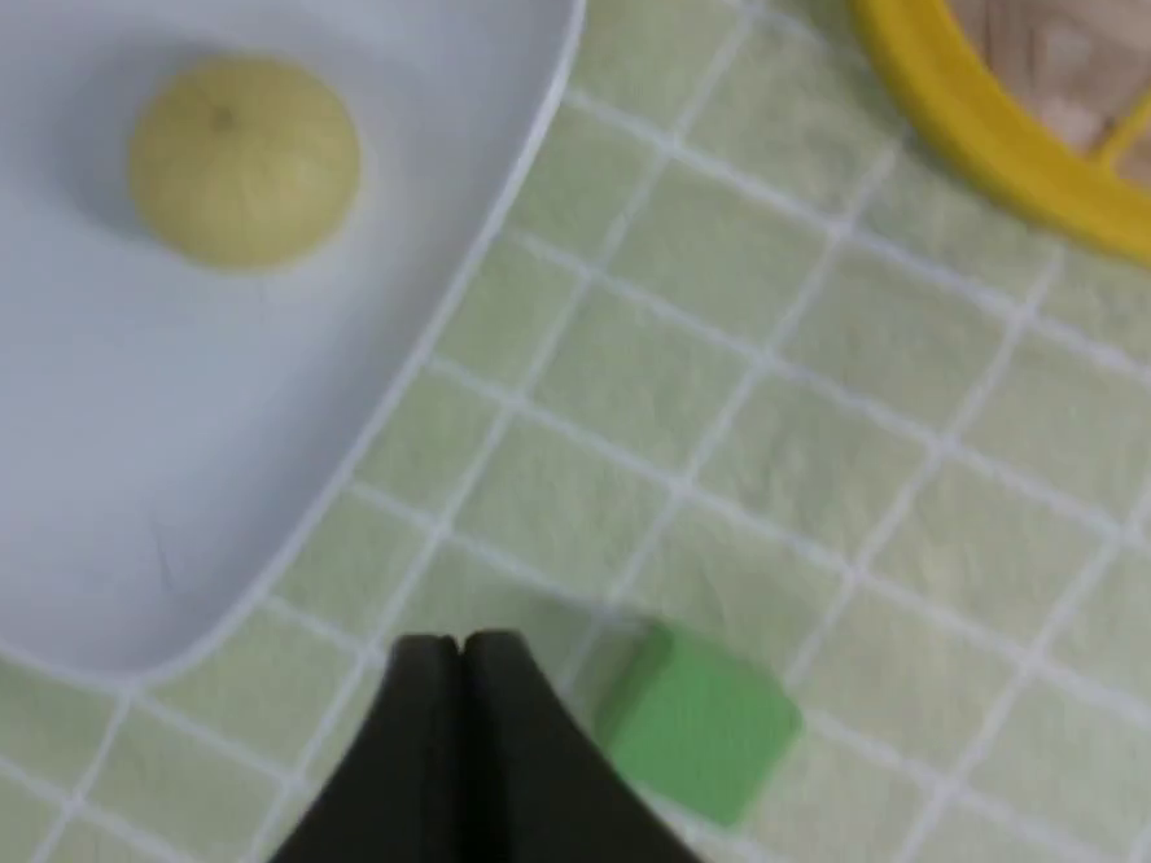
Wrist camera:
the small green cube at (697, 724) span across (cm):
4.0
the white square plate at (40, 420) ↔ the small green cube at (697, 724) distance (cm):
18.3
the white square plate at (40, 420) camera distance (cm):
31.2
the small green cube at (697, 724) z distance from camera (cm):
27.0
